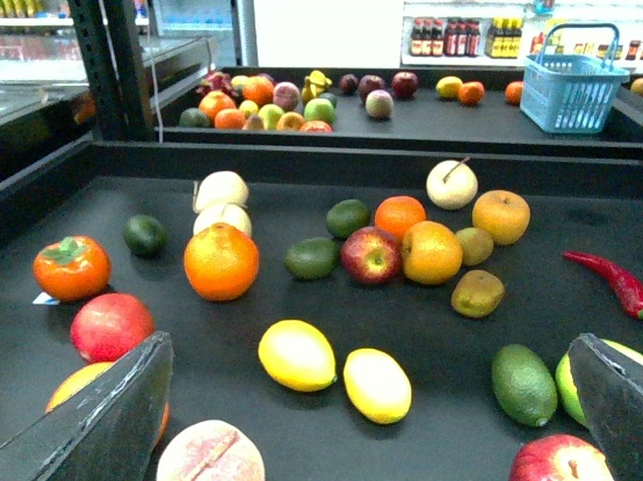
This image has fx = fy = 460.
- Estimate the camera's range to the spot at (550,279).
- I'd estimate 0.665 meters.
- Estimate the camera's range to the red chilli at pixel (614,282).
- I'd estimate 0.640 meters.
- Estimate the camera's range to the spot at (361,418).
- I'd estimate 0.461 meters.
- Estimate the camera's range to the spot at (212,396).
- I'd estimate 0.489 meters.
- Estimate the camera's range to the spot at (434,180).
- I'd estimate 0.859 meters.
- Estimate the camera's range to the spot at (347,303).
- I'd estimate 0.624 meters.
